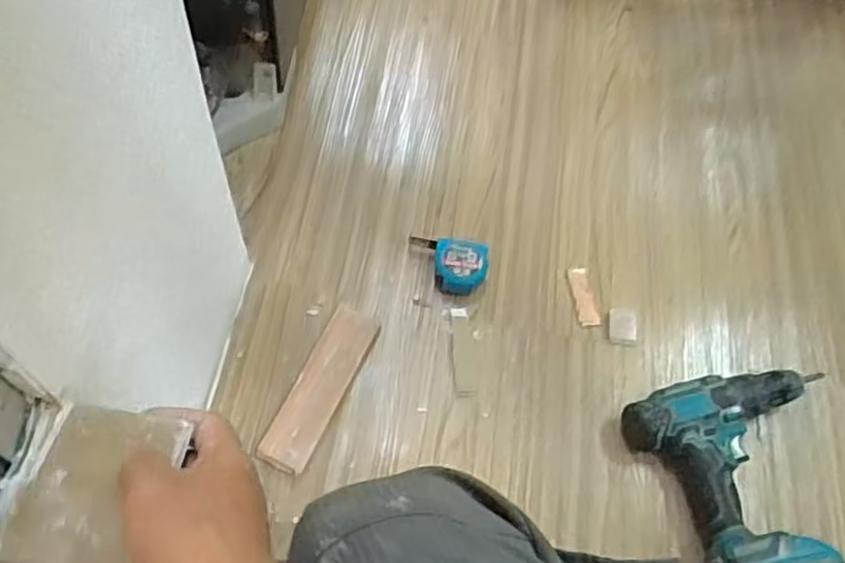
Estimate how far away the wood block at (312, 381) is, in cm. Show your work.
Edges: (363, 312), (275, 468)
Physical size ~ 19.4 cm
Apparent size = sqrt((363 - 275)**2 + (468 - 312)**2) = 179 px
Focal length ~ 730 px
Distance = focal length * physical size / apparent size = 730 * 19.4 / 179 = 79.1 cm
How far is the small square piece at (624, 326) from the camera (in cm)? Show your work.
Edges: (622, 308), (622, 344)
Physical size ~ 4.1 cm
Apparent size = 344 - 308 = 36 px
Distance = focal length * physical size / apparent size = 730 * 4.1 / 36 = 83.1 cm
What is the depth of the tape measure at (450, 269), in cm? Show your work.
Edges: (410, 243), (483, 243)
Physical size ~ 8.5 cm
Apparent size = 483 - 410 = 73 px
Distance = focal length * physical size / apparent size = 730 * 8.5 / 73 = 85.0 cm
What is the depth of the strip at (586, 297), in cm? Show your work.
Edges: (576, 267), (591, 326)
Physical size ~ 7.1 cm
Apparent size = sqrt((591 - 576)**2 + (326 - 267)**2) = 61 px
Distance = focal length * physical size / apparent size = 730 * 7.1 / 61 = 85.0 cm
